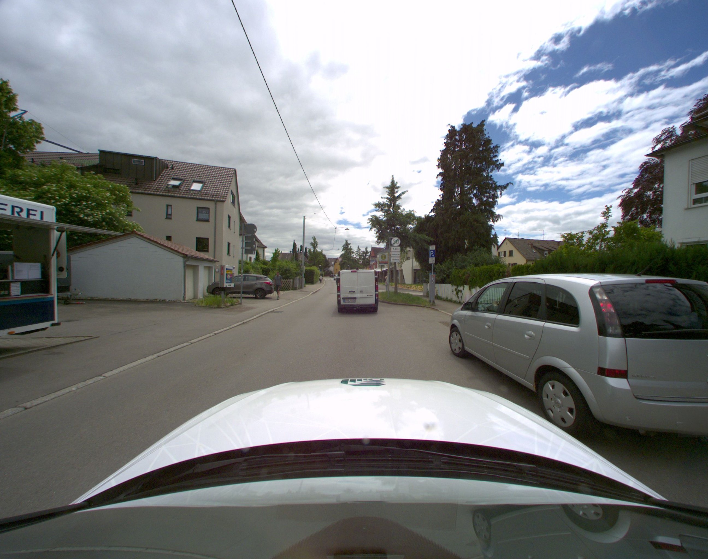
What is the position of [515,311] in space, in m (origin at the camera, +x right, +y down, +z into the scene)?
(2.27, 0.47, 3.83)

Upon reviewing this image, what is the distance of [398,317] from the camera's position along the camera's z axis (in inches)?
406

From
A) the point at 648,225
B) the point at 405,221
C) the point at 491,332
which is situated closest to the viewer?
the point at 491,332

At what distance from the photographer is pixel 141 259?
13.2 m

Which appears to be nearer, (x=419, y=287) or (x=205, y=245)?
(x=205, y=245)

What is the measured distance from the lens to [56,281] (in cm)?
541

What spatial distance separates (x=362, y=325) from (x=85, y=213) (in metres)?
15.6

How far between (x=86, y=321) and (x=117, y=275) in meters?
5.66

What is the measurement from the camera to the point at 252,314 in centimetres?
1101

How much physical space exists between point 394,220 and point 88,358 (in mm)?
15517

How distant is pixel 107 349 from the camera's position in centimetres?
533

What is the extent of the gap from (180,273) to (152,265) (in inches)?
50.5

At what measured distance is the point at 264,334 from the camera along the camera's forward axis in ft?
24.0

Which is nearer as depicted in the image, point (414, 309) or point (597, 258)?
point (597, 258)

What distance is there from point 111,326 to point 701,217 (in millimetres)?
19437

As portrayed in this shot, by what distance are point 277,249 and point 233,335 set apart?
2780 cm

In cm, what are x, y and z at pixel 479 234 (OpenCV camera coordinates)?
(895, -315, 1970)

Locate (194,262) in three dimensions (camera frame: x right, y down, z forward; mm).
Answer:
(-9710, -877, 15672)

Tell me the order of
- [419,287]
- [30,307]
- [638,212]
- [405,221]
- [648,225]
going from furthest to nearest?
[419,287], [638,212], [405,221], [648,225], [30,307]

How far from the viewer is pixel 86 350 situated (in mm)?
5227

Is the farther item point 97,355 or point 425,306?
point 425,306

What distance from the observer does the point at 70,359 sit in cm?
476

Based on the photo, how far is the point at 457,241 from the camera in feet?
64.7
